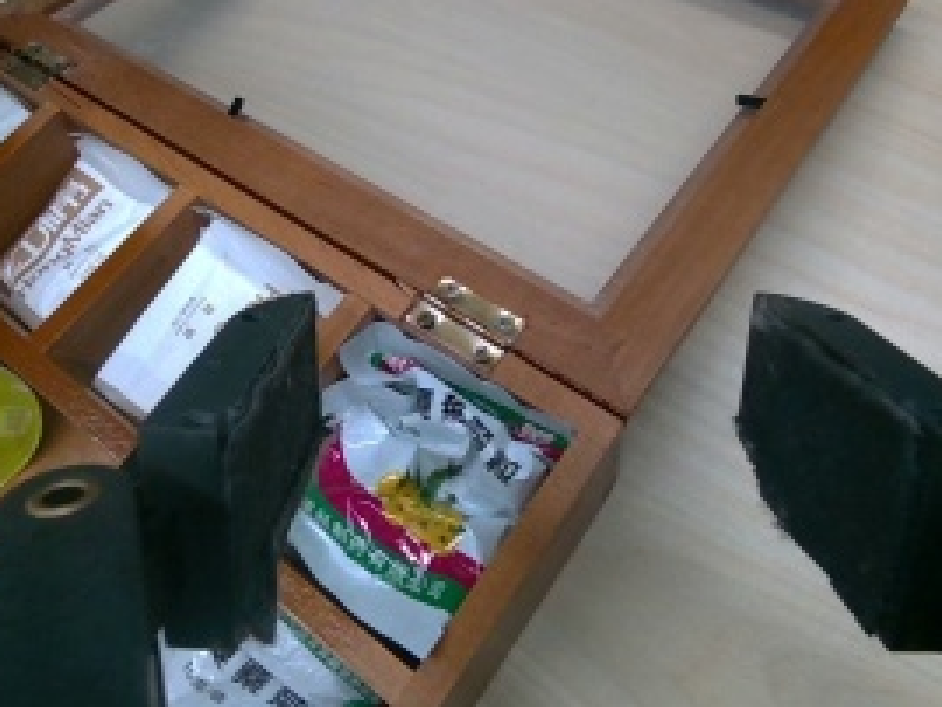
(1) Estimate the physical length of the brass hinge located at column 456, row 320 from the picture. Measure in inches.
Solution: 1.0 in
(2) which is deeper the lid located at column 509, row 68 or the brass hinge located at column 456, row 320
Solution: the lid
